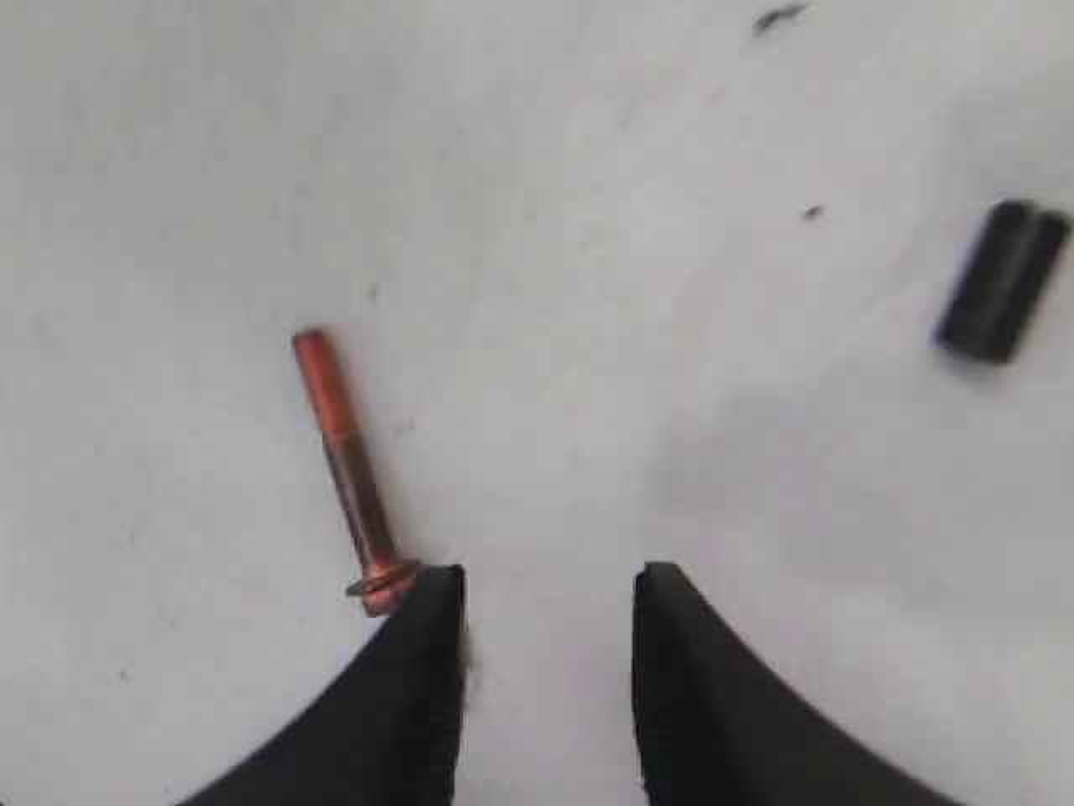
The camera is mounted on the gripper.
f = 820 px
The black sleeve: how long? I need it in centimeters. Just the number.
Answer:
3.6
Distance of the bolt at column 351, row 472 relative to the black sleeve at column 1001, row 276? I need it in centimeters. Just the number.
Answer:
15.7
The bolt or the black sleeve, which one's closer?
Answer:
black sleeve
